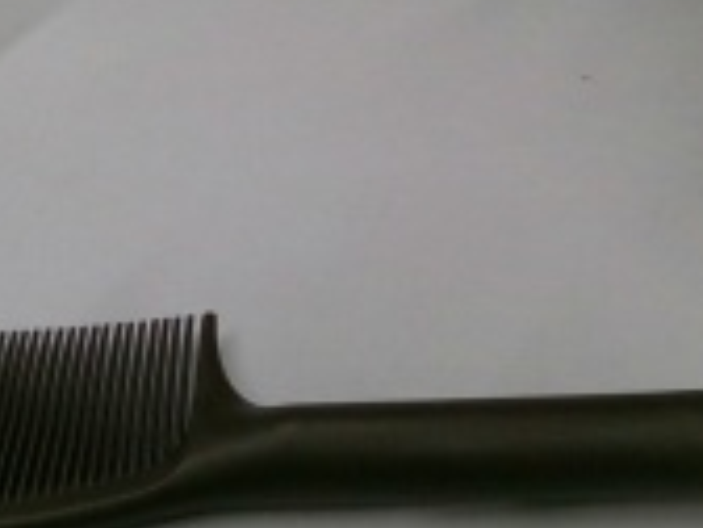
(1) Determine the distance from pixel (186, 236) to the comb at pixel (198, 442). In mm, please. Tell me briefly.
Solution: Best guess: 64 mm.
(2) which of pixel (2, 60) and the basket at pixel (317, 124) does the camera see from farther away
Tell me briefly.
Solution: I can't find the basket in this picture.
